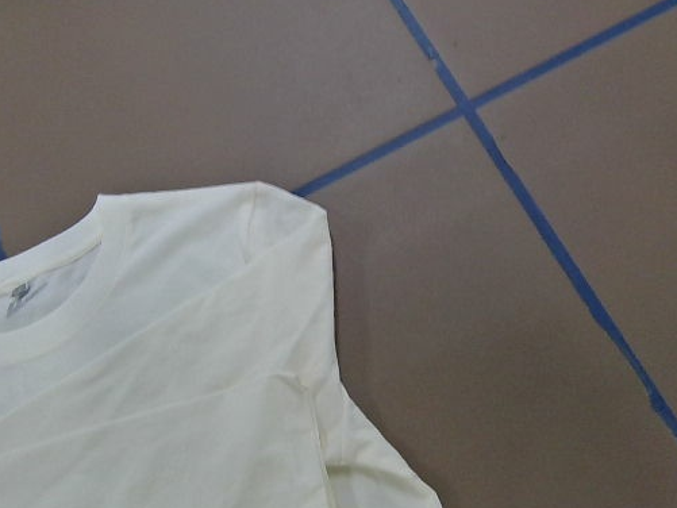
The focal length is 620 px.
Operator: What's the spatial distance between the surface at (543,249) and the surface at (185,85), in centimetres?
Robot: Approximately 33.3 cm
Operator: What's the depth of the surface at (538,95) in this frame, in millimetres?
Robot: Approximately 492 mm
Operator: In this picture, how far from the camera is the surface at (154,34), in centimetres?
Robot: Approximately 57.9 cm
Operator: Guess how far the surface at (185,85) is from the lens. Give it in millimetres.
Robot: Approximately 553 mm
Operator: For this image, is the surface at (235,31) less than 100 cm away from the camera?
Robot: Yes
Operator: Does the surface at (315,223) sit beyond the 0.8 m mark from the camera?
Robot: No
